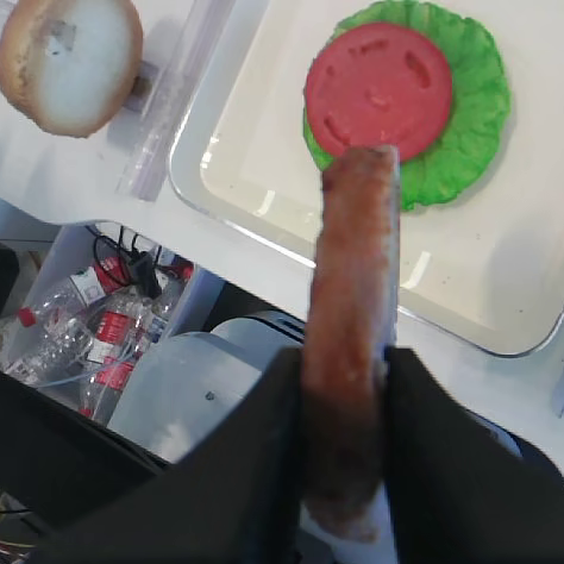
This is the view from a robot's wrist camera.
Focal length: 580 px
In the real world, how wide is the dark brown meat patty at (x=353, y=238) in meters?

0.014m

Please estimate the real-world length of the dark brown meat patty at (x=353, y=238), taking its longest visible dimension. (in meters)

0.076m

